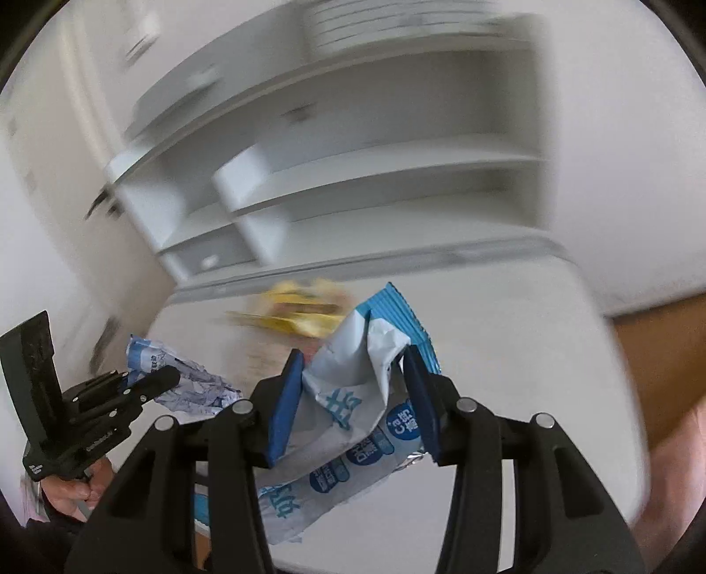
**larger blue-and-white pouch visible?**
Yep

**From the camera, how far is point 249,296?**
43.3cm

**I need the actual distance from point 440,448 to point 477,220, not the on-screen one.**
42.6cm

